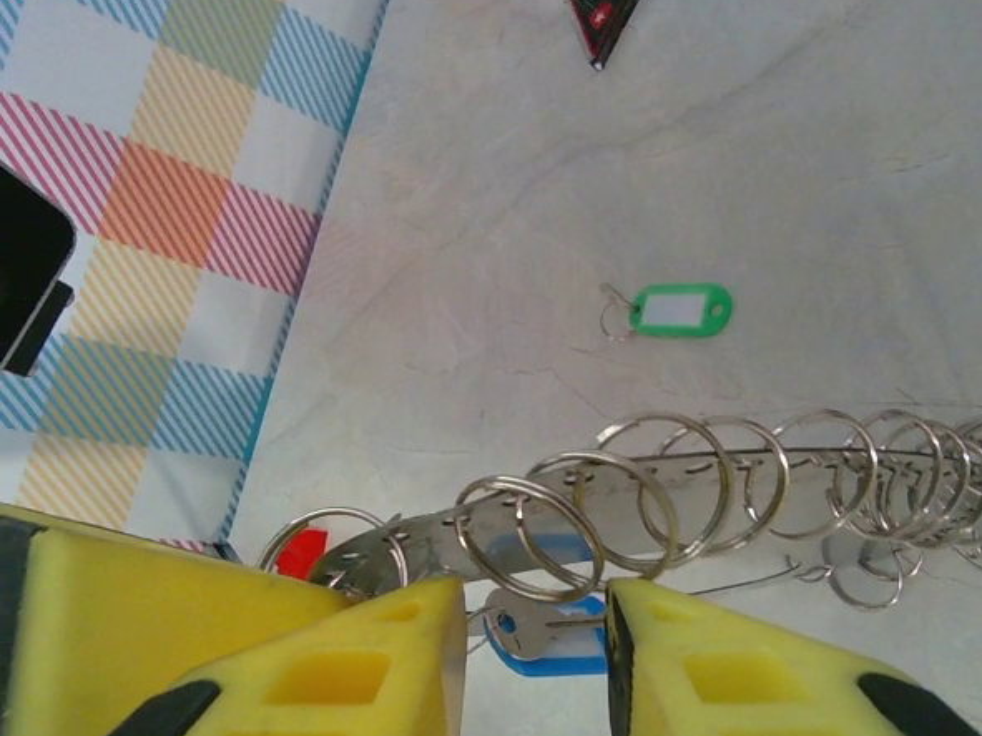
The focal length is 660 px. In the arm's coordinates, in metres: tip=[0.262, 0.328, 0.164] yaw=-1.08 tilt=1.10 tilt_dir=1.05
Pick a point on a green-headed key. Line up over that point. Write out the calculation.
Green-headed key: at (682, 311)
Going straight down, the gripper lands at: (911, 622)
Gap right in the image ≈ -0.060 m
Gap up in the image ≈ 0.122 m
Image right, in the arm's axes = (cos(yaw), sin(yaw)) = (cos(-1.08), sin(-1.08)) = (0.471, -0.882)
Image up, in the arm's axes = (-sin(yaw), cos(yaw)) = (0.882, 0.471)
Move = gap right · image right + gap up · image up = -0.060 · (0.471, -0.882) + 0.122 · (0.882, 0.471) = (0.079, 0.110) m
New position = tip + move = (0.262, 0.328) + (0.079, 0.110) = (0.341, 0.438) m
Length of the move = √(0.079² + 0.110²) = 0.135 m
Lined up to begin with (within 0.02 m)? 0.135 ≥ 0.02, so no
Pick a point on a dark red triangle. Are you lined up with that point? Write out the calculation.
Dark red triangle: at (607, 4)
Going straight down, the gripper lands at: (911, 622)
Gap right in the image ≈ -0.076 m
Gap up in the image ≈ 0.310 m
Image right, in the arm's axes = (cos(yaw), sin(yaw)) = (cos(-1.08), sin(-1.08)) = (0.471, -0.882)
Image up, in the arm's axes = (-sin(yaw), cos(yaw)) = (0.882, 0.471)
Move = gap right · image right + gap up · image up = -0.076 · (0.471, -0.882) + 0.310 · (0.882, 0.471) = (0.238, 0.213) m
New position = tip + move = (0.262, 0.328) + (0.238, 0.213) = (0.500, 0.541) m
Length of the move = √(0.238² + 0.213²) = 0.319 m
Lined up (within 0.02 m)? 0.319 ≥ 0.02, so no
